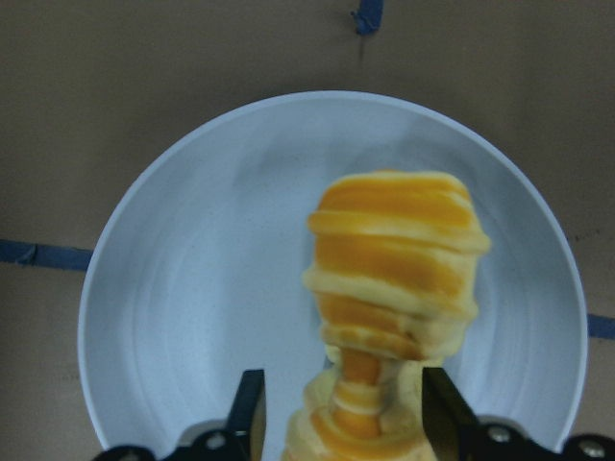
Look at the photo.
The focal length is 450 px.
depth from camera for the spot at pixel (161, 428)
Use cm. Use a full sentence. The depth of the spot at pixel (161, 428) is 20 cm.
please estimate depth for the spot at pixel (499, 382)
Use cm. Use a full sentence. The depth of the spot at pixel (499, 382) is 20 cm.
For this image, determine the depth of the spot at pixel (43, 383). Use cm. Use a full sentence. Along the camera's viewing axis, the spot at pixel (43, 383) is 21 cm out.
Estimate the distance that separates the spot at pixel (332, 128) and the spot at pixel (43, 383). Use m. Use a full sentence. As the crow flies, the spot at pixel (332, 128) to the spot at pixel (43, 383) is 0.18 m.
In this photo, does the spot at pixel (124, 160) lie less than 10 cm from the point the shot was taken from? No.
